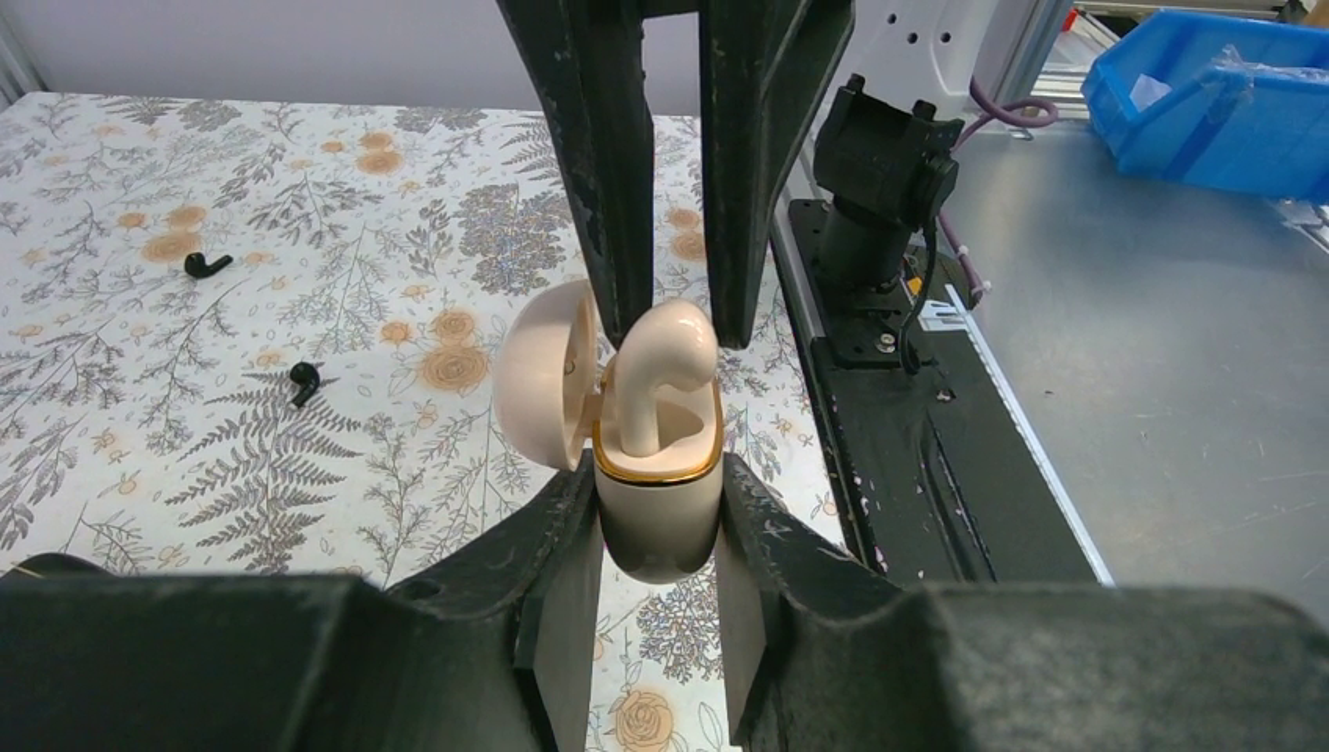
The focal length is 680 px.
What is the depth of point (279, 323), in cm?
46.2
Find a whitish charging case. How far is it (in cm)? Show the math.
Position in the image: (555, 403)
Endpoints: (501, 427), (722, 436)
Size in the image = sqrt((722 - 501)^2 + (436 - 427)^2) = 221 px
True size ≈ 3.7 cm
Depth = focal length * true size / size in the image = 680 * 3.7 / 221 = 11.4 cm
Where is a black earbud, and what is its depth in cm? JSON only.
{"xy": [201, 270], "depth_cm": 48.6}
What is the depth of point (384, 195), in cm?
57.6
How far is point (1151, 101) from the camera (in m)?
0.69
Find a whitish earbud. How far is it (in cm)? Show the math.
Position in the image: (671, 348)
Endpoints: (619, 425), (703, 311)
Size in the image = sqrt((703 - 619)^2 + (425 - 311)^2) = 142 px
True size ≈ 2.3 cm
Depth = focal length * true size / size in the image = 680 * 2.3 / 142 = 11.0 cm
